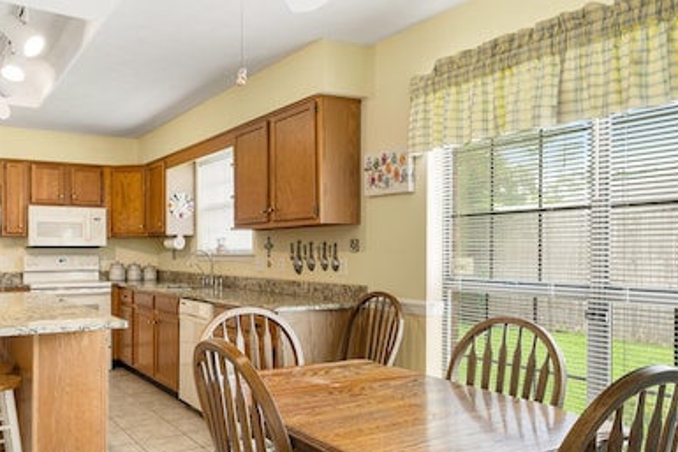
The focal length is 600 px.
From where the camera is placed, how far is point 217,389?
4.91 ft

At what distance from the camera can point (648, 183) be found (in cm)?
237

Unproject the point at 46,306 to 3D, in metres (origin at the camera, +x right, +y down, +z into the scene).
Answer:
(-1.69, 0.47, 3.33)

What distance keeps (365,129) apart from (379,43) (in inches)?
19.9

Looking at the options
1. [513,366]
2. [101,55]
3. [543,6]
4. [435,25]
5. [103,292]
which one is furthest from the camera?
[103,292]

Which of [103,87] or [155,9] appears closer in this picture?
[155,9]

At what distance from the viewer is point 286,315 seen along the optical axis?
350cm

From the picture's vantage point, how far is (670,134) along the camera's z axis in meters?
2.31

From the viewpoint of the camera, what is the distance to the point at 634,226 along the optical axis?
7.88ft

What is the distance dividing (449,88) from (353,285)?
1.34m

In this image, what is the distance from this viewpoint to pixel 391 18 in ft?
10.8

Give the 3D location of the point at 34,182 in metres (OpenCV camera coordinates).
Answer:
(-3.09, -0.44, 5.93)

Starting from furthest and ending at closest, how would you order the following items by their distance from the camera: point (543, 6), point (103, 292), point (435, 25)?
point (103, 292) > point (435, 25) > point (543, 6)

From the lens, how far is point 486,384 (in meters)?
2.15

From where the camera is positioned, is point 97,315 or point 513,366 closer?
point 513,366

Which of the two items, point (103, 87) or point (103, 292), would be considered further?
point (103, 292)

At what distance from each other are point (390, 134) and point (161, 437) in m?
2.40

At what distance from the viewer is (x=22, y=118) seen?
18.0 ft

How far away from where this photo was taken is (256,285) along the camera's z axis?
4.73 meters

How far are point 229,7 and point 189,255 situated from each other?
131 inches

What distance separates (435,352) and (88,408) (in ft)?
5.92

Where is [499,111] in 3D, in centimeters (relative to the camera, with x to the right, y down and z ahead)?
(72, -51, 278)

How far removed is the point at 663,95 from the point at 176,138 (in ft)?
14.1
